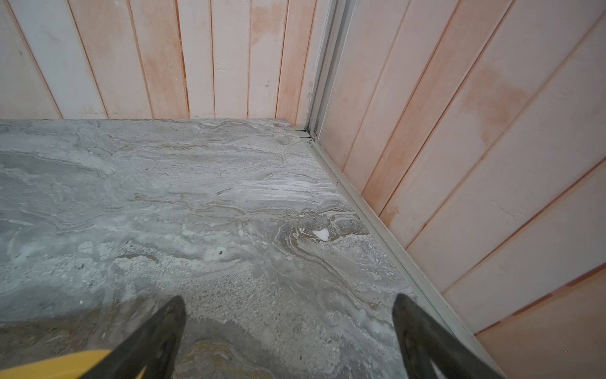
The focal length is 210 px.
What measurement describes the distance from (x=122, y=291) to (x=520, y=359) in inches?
14.92

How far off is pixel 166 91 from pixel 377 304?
0.46m

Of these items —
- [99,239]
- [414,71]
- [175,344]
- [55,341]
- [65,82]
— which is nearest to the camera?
[175,344]

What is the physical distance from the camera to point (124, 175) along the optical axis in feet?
0.97

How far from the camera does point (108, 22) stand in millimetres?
317

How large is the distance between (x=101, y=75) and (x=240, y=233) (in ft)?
1.14

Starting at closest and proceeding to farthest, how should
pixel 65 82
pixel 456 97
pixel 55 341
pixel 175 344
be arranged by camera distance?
pixel 175 344 → pixel 55 341 → pixel 456 97 → pixel 65 82

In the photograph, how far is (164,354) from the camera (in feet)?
0.27

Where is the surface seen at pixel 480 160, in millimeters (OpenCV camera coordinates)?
(204, -27, 228)

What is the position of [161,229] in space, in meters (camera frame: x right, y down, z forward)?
(-0.149, 0.045, 0.244)

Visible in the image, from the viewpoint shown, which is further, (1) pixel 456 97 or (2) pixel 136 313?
(1) pixel 456 97

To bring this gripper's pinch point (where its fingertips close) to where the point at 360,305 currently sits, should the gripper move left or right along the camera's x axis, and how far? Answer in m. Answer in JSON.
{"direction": "right", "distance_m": 0.071}

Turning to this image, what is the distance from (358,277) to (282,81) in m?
0.38

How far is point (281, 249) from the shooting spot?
0.822 feet

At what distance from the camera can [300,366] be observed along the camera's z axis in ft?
0.56

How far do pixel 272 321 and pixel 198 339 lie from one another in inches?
2.45

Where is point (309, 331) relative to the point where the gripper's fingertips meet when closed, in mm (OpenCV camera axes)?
(16, 72, 97)

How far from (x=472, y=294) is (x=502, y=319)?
0.094 ft

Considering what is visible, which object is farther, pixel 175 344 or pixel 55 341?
pixel 55 341

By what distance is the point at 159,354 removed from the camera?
0.257 feet

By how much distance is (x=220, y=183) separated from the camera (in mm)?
317

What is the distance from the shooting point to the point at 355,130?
1.310ft

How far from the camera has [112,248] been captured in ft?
0.71

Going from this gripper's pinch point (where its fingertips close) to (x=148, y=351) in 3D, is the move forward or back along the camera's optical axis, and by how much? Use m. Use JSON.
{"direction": "back", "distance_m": 0.024}

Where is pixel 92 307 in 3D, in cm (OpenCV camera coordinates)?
(-16.7, 9.5, 17.8)

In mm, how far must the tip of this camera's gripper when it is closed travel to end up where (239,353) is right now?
115

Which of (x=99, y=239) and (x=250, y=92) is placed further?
(x=250, y=92)
